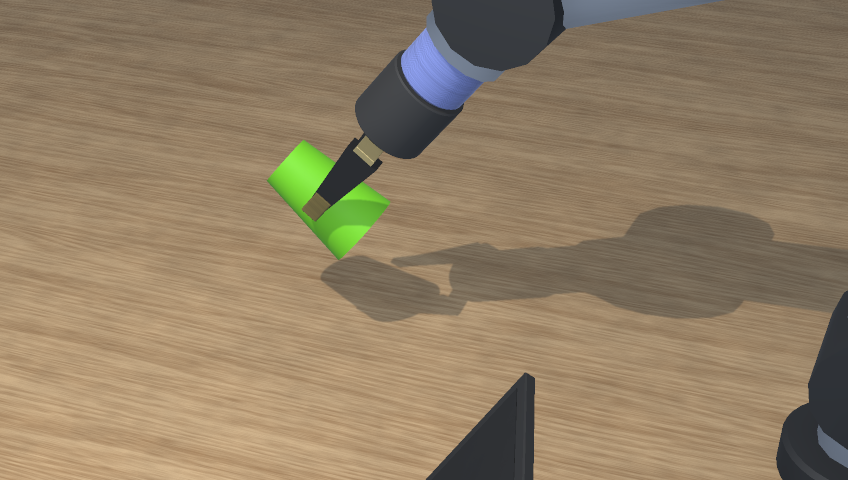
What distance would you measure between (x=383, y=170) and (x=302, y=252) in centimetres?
21.2

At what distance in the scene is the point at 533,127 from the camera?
1585mm

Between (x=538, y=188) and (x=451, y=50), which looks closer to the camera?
(x=451, y=50)

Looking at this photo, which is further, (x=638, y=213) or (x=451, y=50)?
(x=638, y=213)

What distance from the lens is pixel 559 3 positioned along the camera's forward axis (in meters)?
0.898

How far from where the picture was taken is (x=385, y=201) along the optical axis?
110.8 centimetres

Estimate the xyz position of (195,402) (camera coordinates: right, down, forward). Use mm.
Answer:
(-200, 142, 1070)

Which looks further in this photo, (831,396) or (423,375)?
(423,375)

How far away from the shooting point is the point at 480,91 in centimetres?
168.4

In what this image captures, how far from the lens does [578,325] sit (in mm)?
1189

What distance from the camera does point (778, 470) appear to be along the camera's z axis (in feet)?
3.291

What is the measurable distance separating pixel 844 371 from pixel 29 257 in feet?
2.674

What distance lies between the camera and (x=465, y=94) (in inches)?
39.23

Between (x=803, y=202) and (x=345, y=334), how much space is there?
59.1cm

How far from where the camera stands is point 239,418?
3.453 ft

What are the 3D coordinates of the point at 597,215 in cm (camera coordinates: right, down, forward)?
(19.6, -2.8, 138.3)

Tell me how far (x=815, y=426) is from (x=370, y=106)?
17.79 inches
